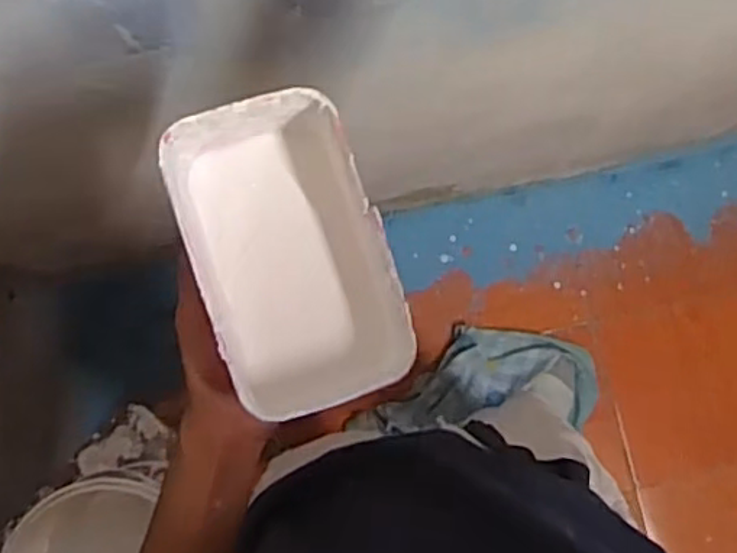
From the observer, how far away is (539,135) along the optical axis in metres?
1.310

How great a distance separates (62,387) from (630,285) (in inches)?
44.01

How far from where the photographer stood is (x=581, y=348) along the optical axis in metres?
1.630

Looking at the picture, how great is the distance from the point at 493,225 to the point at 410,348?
1.200 m

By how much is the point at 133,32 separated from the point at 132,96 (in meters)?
0.147

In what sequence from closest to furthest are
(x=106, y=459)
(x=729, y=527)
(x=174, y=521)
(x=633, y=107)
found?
(x=174, y=521) → (x=106, y=459) → (x=633, y=107) → (x=729, y=527)

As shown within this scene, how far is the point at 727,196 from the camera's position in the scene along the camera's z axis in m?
1.687

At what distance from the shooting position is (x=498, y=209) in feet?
5.451

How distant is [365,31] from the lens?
2.346 feet

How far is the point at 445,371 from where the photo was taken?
1.565m

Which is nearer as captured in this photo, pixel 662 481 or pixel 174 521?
pixel 174 521

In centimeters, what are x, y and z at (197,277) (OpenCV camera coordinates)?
(-9.7, 0.0, 46.9)

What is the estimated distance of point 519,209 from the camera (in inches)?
65.45

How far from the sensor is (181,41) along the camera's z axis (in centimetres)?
68.9

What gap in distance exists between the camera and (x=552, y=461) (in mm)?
653

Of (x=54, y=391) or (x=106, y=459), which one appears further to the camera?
(x=54, y=391)

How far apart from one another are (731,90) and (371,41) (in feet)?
2.582

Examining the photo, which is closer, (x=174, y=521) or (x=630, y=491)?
(x=174, y=521)

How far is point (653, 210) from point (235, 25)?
4.030 ft

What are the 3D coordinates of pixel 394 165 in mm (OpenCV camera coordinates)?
(42, -178, 1300)

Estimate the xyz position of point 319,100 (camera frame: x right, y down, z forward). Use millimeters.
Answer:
(-29, -105, 486)

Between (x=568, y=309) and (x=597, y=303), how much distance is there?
60mm

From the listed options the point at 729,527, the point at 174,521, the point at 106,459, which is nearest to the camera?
the point at 174,521
